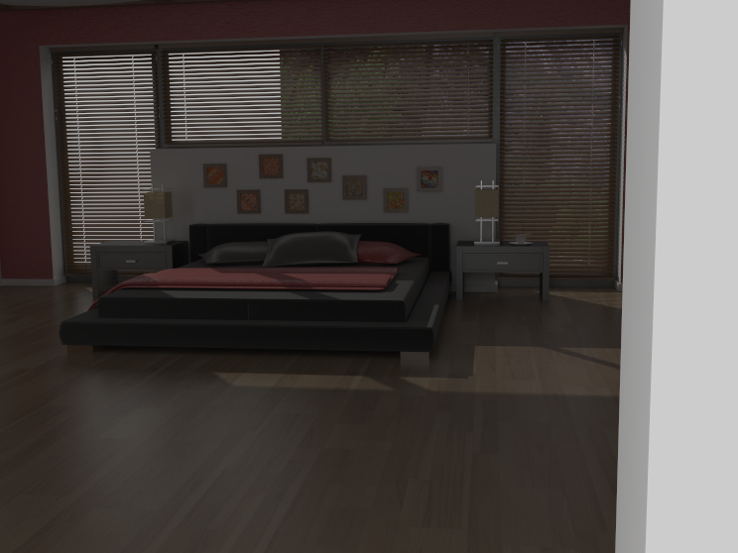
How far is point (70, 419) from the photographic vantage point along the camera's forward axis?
3.83m

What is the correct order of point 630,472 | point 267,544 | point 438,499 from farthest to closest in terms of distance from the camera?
1. point 438,499
2. point 267,544
3. point 630,472

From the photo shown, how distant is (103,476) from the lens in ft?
10.3

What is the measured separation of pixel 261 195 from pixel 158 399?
3456 millimetres

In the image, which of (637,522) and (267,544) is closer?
(637,522)

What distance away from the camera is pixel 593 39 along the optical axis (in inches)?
279

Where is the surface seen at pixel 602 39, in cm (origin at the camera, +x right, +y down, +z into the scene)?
(188, -192, 714)

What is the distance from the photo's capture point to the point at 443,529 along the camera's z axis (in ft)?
8.82

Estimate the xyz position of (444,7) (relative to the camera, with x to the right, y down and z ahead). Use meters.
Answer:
(0.61, -2.15, 7.04)

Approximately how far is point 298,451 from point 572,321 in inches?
119

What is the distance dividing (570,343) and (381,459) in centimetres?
229

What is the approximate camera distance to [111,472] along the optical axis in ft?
10.5

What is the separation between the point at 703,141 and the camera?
842 mm

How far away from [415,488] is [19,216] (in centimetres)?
591

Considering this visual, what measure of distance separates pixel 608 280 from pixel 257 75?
3.45 meters

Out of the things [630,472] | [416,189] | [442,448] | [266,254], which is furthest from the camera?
[416,189]

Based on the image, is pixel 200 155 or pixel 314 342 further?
pixel 200 155

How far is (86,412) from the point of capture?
393 centimetres

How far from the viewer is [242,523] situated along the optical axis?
2.74 metres

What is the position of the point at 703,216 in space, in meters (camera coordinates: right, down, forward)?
(0.32, -0.06, 0.85)

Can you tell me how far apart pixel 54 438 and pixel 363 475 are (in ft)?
4.40

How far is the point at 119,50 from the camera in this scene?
7.65 m

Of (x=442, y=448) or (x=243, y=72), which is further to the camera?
(x=243, y=72)
